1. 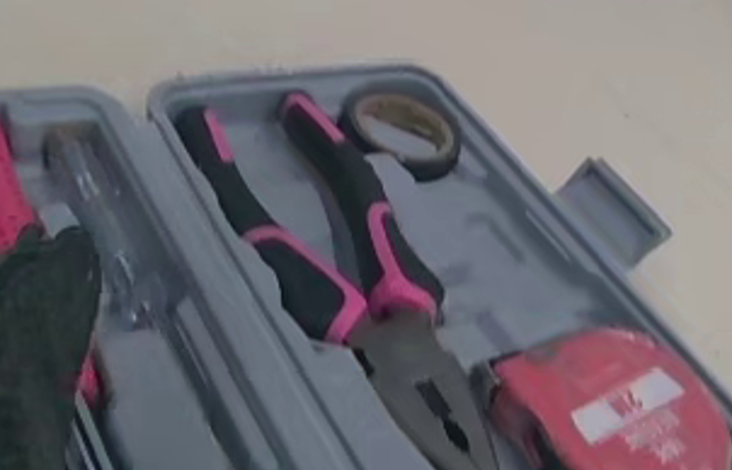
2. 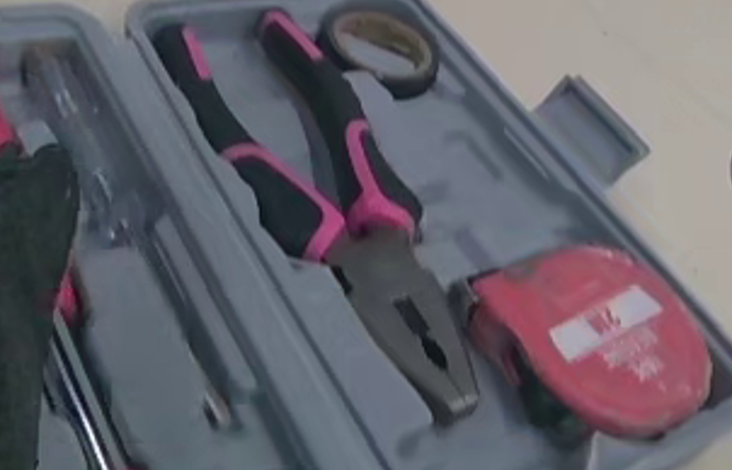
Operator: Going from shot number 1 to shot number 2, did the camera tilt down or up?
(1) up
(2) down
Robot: (2)
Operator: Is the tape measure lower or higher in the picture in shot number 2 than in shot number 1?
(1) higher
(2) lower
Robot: (1)
